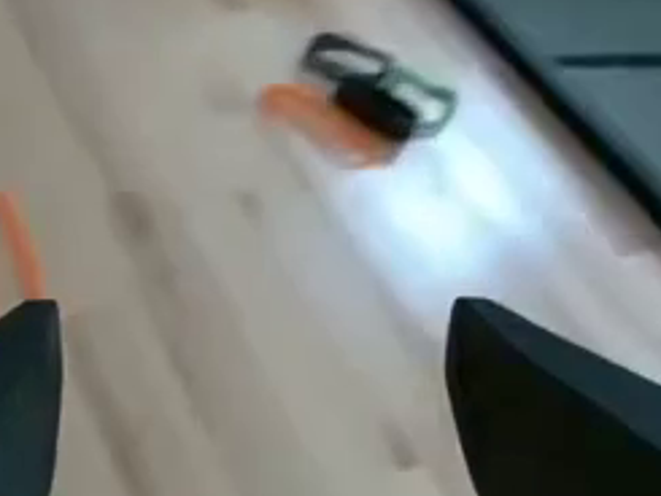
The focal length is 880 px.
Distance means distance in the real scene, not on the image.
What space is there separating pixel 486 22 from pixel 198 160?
0.31 meters

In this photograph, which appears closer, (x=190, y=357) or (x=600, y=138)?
(x=190, y=357)

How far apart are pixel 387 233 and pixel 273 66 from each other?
0.14m

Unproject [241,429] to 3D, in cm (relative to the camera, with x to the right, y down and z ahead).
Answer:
(-3.9, 7.6, 37.0)

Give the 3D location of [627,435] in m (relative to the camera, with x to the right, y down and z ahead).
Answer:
(0.024, 0.015, 0.077)

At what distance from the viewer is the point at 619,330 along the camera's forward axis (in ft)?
1.69

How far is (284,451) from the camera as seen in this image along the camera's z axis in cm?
37.2

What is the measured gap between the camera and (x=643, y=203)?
0.61 meters

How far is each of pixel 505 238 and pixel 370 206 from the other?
85 mm

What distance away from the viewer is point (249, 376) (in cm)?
38.9

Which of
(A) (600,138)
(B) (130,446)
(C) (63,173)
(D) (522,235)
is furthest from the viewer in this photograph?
(A) (600,138)

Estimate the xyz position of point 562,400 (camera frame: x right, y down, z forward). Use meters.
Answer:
(0.021, 0.014, 0.086)

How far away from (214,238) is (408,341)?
0.353 ft

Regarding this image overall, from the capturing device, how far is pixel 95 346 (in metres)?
0.36

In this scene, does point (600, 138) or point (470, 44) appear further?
point (470, 44)

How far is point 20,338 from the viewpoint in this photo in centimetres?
8.7

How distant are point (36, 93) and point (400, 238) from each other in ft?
0.70

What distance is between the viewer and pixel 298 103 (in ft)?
1.75

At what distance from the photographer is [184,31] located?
1.767 feet

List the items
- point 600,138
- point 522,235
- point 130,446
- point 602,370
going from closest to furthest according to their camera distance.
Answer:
point 602,370, point 130,446, point 522,235, point 600,138

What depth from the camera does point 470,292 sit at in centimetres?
48.6

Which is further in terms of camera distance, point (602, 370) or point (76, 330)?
point (76, 330)

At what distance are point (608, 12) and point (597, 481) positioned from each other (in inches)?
124.54
